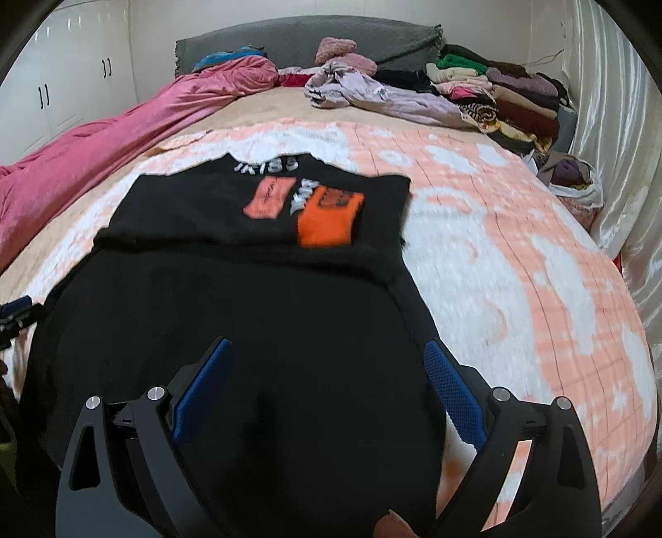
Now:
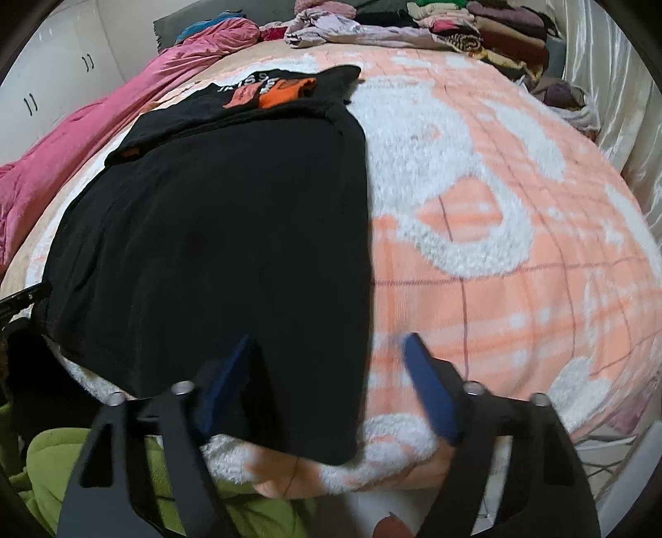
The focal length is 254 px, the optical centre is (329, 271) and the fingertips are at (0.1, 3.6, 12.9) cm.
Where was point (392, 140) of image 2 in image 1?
[466, 352]
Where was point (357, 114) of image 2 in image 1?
[420, 282]
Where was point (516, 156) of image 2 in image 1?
[562, 340]
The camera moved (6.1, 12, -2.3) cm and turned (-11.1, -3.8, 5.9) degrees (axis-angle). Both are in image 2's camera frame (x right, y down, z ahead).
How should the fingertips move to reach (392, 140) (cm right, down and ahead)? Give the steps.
In image 1: (466, 352)
Lens distortion: too large to triangulate
Depth by eye ~ 18.3 cm
Right of the camera ~ 5.1 cm
Down from the camera ~ -10.8 cm
Offset = (right, down, depth) - fingertips = (5.1, -10.8, 18.3) - (0.1, 3.6, 12.9) = (5.0, -14.4, 5.4) cm
Would the fingertips close on that exact spot? no
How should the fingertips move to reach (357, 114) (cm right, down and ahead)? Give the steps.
In image 1: (420, 282)
Lens distortion: too large to triangulate
Depth by eye ~ 22.0 cm
Right of the camera ~ 2.9 cm
Down from the camera ~ -15.9 cm
Offset = (right, down, depth) - fingertips = (2.9, -15.9, 22.0) - (0.1, 3.6, 12.9) = (2.8, -19.5, 9.1) cm
Would the fingertips close on that exact spot? no
